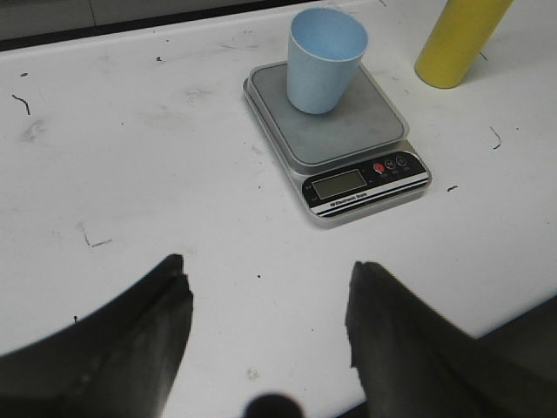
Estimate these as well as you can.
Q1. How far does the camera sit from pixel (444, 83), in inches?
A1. 21.9

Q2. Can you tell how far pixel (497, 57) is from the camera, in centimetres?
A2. 61.9

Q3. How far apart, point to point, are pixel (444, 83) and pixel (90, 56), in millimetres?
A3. 440

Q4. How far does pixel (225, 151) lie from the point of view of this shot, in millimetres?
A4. 458

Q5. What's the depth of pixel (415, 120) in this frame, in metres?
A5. 0.525

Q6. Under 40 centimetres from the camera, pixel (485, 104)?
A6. no

